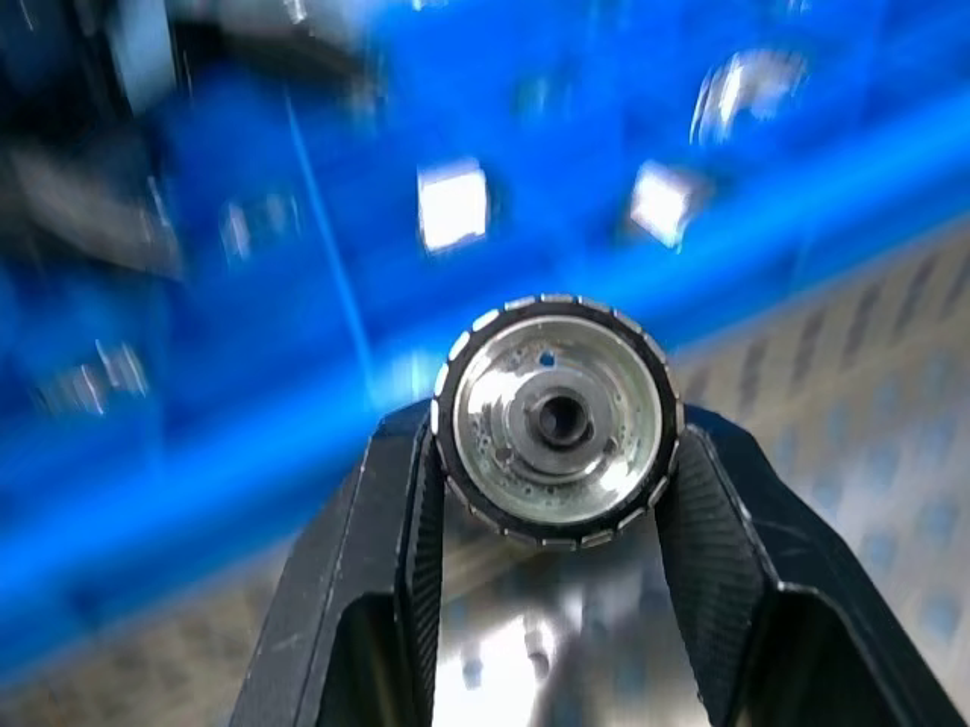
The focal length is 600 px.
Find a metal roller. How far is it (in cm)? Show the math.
Position in the image: (556, 412)
Edge pixels: (436, 381), (675, 460)
Apparent span = √((675 - 436)² + (460 - 381)²) = 252 px
Actual span ≈ 3.5 cm
Distance = focal length × actual span / apparent span = 600 × 3.5 / 252 = 8.3 cm
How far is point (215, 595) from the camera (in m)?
0.13
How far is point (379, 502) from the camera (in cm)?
7.0
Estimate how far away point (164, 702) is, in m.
0.13
